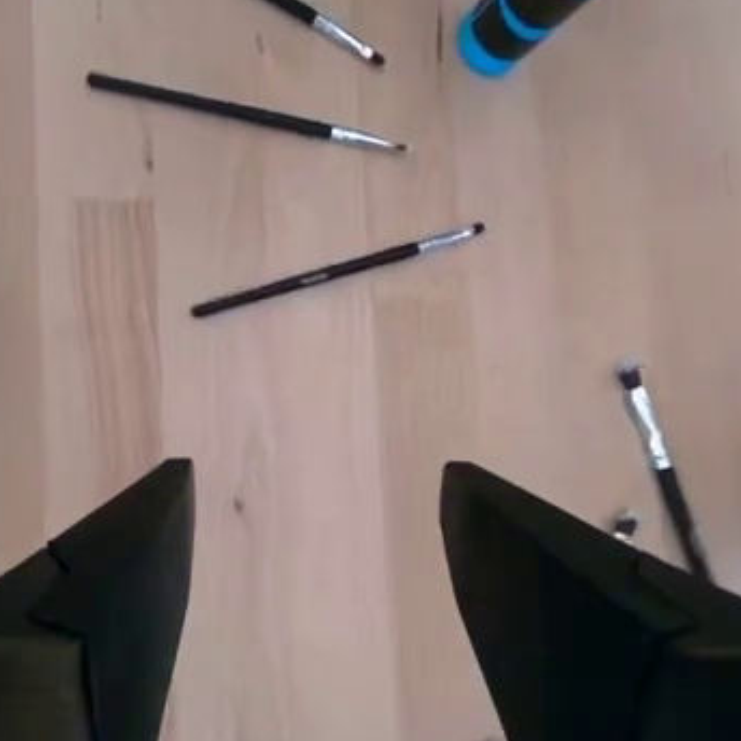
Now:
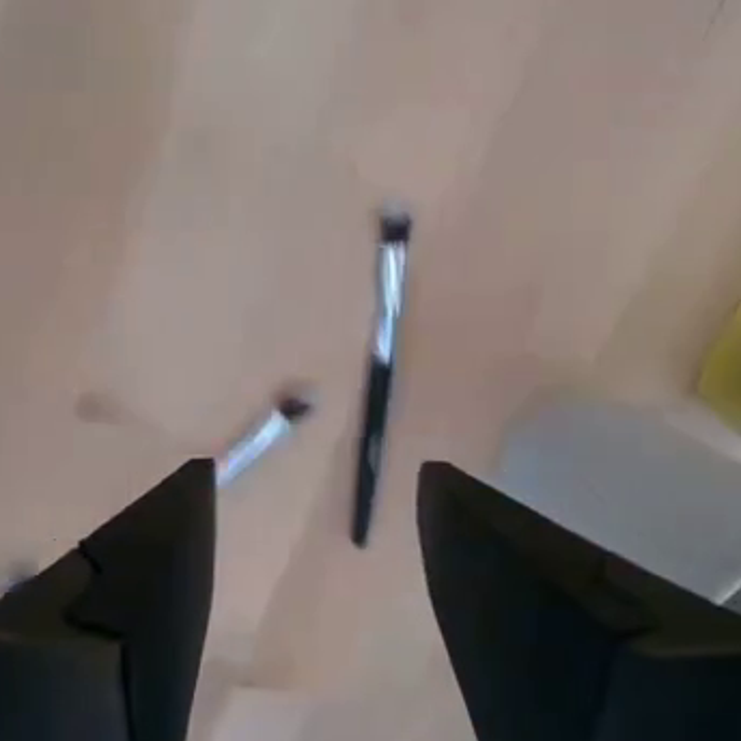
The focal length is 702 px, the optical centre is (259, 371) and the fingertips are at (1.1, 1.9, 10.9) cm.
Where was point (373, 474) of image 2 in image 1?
[700, 555]
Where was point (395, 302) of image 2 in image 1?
[652, 424]
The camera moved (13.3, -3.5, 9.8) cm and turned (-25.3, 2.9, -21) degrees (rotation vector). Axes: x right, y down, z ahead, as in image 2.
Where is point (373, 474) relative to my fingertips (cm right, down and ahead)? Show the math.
Same point in image 1: (700, 555)
Lens distortion: small
Corrected for the turn = (700, 555) rotated by (25.3, -2.9, 21) degrees = (596, 374)
Shift in x = 596 - 373 = 223 px
Pixels from centre = 596 - 259 = 337 px
Depth = (focal length * move right - pixels from centre * move ahead) / shift = (702 * 13.3 - 337 * 9.8) / 223 = (9336.6 - 3302.6) / 223 = 6034 / 223 = 27.1 cm
Right of the camera = (x - centre x) * depth / focal length = (373 - 259) * 27.1 / 702 = 4.4 cm
Down from the camera = (y - centre y) * depth / focal length = (474 - 371) * 27.1 / 702 = 4.0 cm
Offset = (right, down, depth) - fingertips = (4.4, 4.0, 27.1) - (1.1, 1.9, 10.9) = (3.3, 2.1, 16.2) cm
If I closed now, would that point be between the fingertips? no
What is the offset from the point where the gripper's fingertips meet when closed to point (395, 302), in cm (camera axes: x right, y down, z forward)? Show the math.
Same point in image 1: (652, 424)
Lens distortion: small
Corrected for the turn = (652, 424) rotated by (25.3, -2.9, 21) degrees = (626, 249)
Shift in x = 626 - 395 = 231 px
Pixels from centre = 626 - 259 = 367 px
Depth = (focal length * move right - pixels from centre * move ahead) / shift = (702 * 13.3 - 367 * 9.8) / 231 = (9336.6 - 3596.6) / 231 = 5740 / 231 = 24.8 cm
Right of the camera = (x - centre x) * depth / focal length = (395 - 259) * 24.8 / 702 = 4.8 cm
Down from the camera = (y - centre y) * depth / focal length = (302 - 371) * 24.8 / 702 = -2.4 cm
Offset = (right, down, depth) - fingertips = (4.8, -2.4, 24.8) - (1.1, 1.9, 10.9) = (3.7, -4.3, 13.9) cm
If I closed now, would that point be between the fingertips? no
